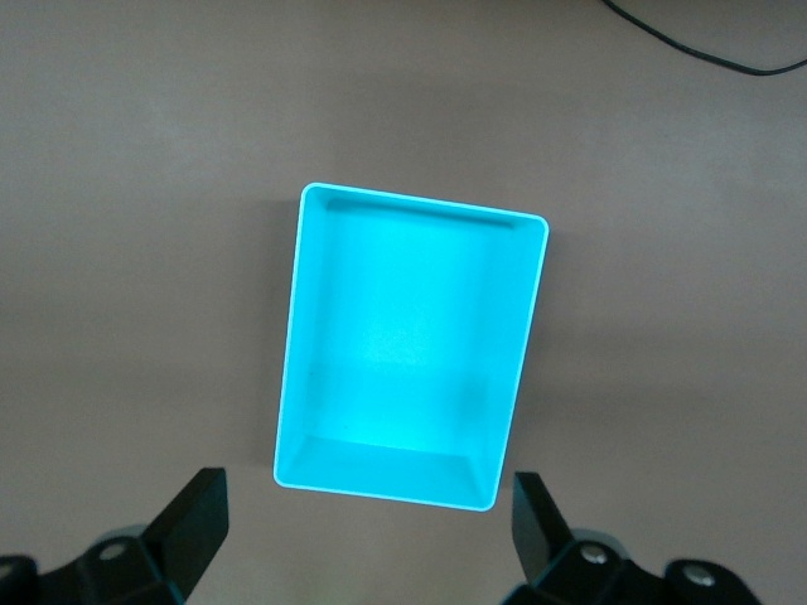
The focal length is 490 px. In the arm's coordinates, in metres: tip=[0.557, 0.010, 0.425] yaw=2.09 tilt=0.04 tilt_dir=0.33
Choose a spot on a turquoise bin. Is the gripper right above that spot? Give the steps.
Turquoise bin: at (416, 289)
Spot straight below the gripper: (396, 299)
Error right in the picture ≈ 0.024 m
Error up in the picture ≈ 0.012 m
Picture right, in the arm's axes = (cos(yaw), sin(yaw)) = (cos(2.09), sin(2.09)) = (-0.496, 0.868)
Picture up, in the arm's axes = (-sin(yaw), cos(yaw)) = (-0.868, -0.496)
Move = error right × picture right + error up × picture up = 0.024 × (-0.496, 0.868) + 0.012 × (-0.868, -0.496) = (-0.022, 0.015) m
Target = tip + move = (0.557, 0.010) + (-0.022, 0.015) = (0.535, 0.025) m
Length of the move = √((-0.022)² + 0.015²) = 0.027 m
Lined up (within 0.02 m)? 0.027 ≥ 0.02, so no
